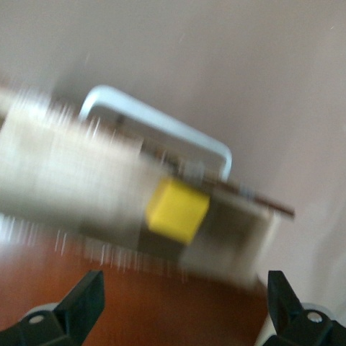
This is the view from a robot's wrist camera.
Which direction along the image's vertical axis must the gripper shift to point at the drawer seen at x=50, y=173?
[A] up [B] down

[A] up

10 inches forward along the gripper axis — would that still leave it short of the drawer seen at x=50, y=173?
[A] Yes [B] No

[B] No

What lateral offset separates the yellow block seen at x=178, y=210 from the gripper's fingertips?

Left 0.6 inches

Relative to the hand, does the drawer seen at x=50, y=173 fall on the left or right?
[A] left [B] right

[A] left

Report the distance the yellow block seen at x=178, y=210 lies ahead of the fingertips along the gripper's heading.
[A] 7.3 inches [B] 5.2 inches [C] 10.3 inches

[B] 5.2 inches

